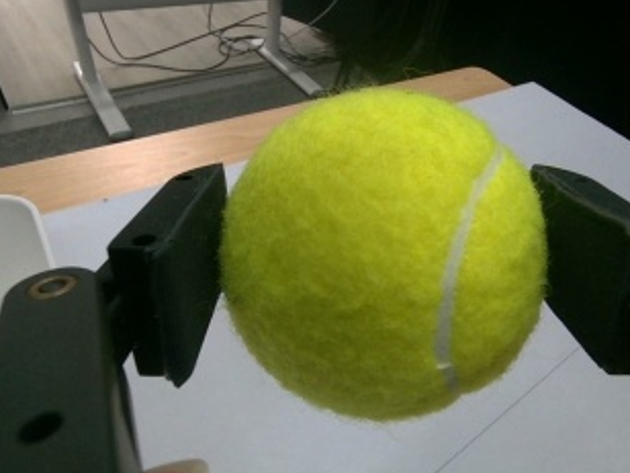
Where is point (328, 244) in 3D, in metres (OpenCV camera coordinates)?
(0.002, 0.001, 0.077)

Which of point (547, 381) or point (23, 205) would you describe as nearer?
point (23, 205)

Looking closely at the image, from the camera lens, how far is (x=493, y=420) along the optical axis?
0.888 feet

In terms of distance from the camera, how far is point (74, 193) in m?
0.40

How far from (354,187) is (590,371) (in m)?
0.31

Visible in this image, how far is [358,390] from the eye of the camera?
0.275 ft

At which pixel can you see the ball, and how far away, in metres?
(379, 250), 0.074 metres

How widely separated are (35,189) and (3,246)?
0.19m

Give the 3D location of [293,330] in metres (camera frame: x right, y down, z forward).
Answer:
(-0.004, 0.018, 0.084)

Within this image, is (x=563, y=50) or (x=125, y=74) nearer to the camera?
(x=563, y=50)

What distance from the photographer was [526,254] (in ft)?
0.27

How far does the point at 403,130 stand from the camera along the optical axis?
8.2 cm

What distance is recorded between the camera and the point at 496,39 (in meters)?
1.42

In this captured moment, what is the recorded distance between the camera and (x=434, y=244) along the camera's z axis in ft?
0.24

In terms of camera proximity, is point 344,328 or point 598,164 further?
point 598,164

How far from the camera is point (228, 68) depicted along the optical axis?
6.627 feet

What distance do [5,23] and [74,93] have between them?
68.7 cm

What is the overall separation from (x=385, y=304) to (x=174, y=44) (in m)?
2.34
